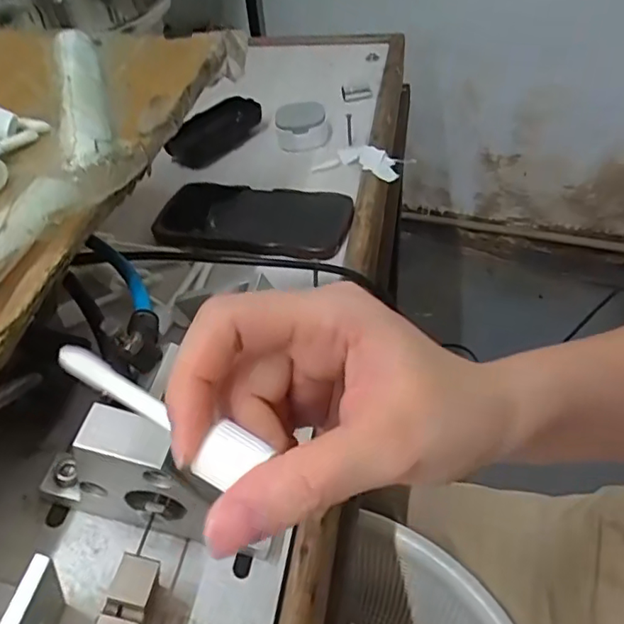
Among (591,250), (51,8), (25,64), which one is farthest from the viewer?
(591,250)

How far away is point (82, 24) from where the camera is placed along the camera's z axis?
0.698 m

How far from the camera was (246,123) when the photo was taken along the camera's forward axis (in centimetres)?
62.8

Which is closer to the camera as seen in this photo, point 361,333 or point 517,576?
point 361,333

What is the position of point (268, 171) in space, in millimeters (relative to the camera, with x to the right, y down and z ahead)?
(-46, -148, 593)

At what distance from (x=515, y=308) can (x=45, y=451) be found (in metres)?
1.356

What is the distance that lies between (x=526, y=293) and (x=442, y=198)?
339 millimetres

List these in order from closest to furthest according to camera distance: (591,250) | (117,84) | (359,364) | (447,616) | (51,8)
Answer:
(359,364)
(117,84)
(447,616)
(51,8)
(591,250)

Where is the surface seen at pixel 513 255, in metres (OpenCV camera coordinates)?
(0.546, -0.153, 1.532)

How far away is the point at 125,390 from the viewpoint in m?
0.183

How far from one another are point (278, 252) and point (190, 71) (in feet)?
0.500

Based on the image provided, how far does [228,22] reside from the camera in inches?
54.25

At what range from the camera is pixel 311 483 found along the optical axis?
0.151 meters

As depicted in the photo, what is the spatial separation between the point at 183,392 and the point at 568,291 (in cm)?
148.6

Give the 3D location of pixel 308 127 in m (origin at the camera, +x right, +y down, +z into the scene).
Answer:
(-0.004, -0.189, 0.579)

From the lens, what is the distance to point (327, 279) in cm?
41.3

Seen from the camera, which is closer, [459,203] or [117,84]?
[117,84]

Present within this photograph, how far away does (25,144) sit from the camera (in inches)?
12.76

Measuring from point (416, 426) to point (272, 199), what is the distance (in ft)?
1.184

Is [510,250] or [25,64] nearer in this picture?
[25,64]

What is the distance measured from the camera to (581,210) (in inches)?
54.41

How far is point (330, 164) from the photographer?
55.9cm

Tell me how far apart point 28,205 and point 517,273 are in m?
1.455
